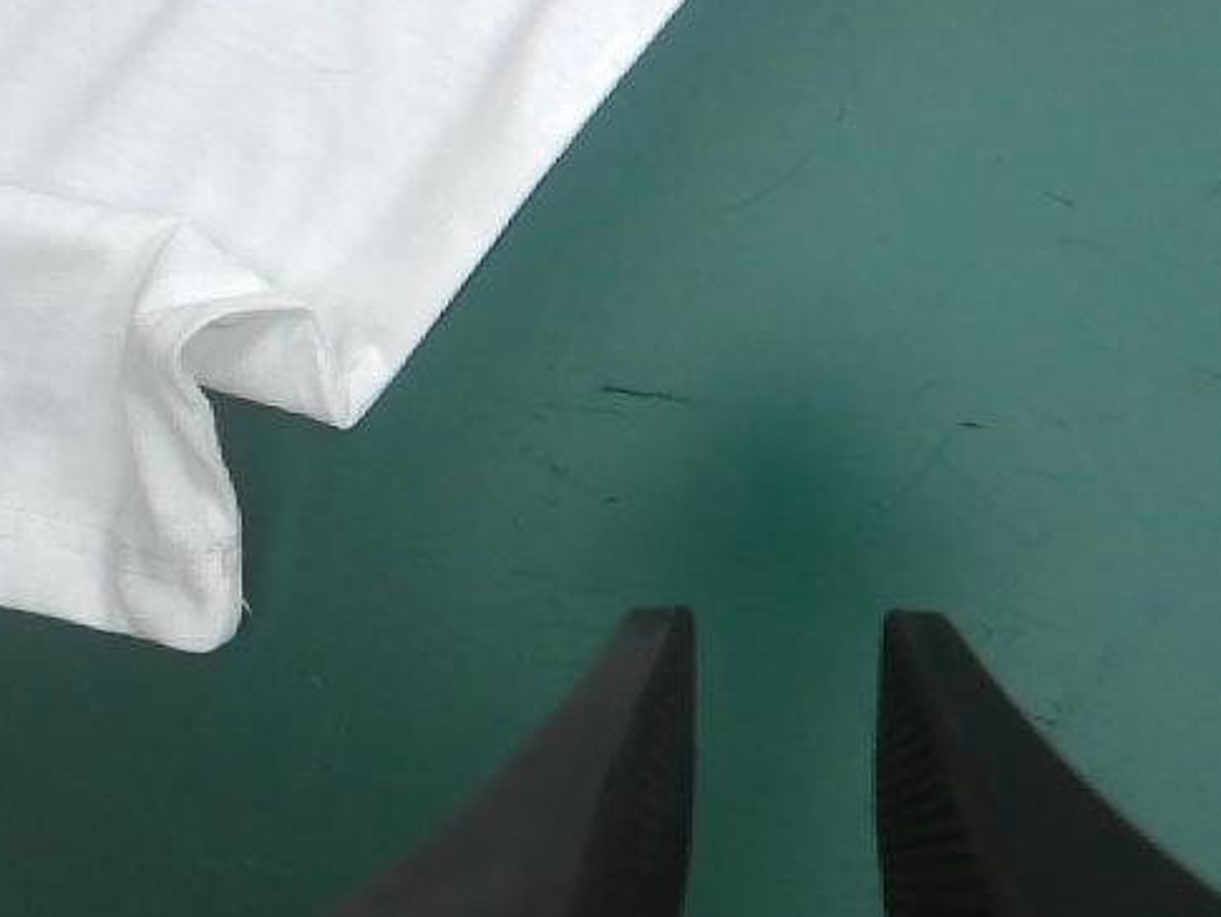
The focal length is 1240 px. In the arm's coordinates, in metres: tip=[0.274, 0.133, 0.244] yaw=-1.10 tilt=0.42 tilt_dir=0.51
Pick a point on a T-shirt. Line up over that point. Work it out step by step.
T-shirt: at (280, 64)
Going straight down, the gripper lands at: (786, 556)
Gap right in the picture ≈ -0.119 m
Gap up in the picture ≈ 0.110 m
Picture right, in the arm's axes = (cos(yaw), sin(yaw)) = (cos(-1.10), sin(-1.10)) = (0.454, -0.891)
Picture up, in the arm's axes = (-sin(yaw), cos(yaw)) = (0.891, 0.454)
Move = gap right * picture right + gap up * picture up = -0.119 * (0.454, -0.891) + 0.110 * (0.891, 0.454) = (0.044, 0.156) m
Goal = tip + move = (0.274, 0.133) + (0.044, 0.156) = (0.318, 0.289) m
Length of the move = sqrt(0.044^2 + 0.156^2) = 0.162 m
Lined up before the move (within 0.02 m)? 0.162 >= 0.02, so no
